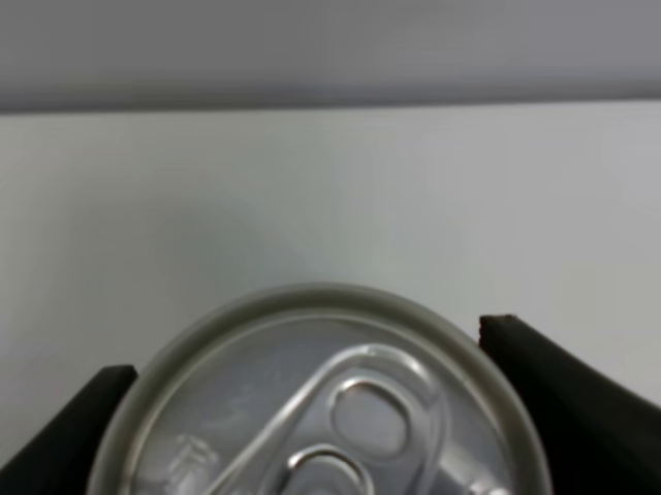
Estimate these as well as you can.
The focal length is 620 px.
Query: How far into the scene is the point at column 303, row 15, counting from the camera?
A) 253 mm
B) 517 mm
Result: A
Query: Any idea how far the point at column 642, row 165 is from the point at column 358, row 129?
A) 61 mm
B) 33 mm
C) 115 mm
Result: C
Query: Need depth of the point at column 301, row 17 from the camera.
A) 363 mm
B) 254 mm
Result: B
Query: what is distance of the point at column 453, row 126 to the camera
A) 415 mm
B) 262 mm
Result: B
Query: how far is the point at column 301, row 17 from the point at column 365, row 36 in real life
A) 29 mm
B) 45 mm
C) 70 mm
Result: A
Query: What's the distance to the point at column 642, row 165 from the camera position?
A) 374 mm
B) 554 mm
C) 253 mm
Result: C
